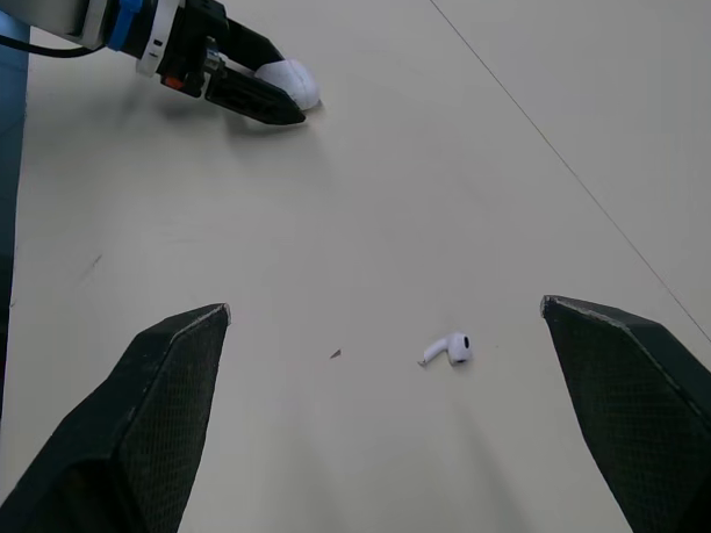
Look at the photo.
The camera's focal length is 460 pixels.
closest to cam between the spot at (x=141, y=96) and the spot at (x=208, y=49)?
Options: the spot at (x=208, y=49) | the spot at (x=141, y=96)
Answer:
the spot at (x=208, y=49)
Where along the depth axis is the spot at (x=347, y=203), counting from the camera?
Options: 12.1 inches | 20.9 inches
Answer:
12.1 inches
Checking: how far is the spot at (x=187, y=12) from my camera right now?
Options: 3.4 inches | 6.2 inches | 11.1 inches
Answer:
11.1 inches
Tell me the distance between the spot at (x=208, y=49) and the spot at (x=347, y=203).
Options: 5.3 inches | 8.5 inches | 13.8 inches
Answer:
5.3 inches
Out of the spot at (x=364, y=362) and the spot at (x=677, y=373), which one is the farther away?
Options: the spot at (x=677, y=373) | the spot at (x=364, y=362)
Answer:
the spot at (x=364, y=362)
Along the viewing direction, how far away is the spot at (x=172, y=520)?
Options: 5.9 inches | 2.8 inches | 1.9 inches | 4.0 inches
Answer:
2.8 inches
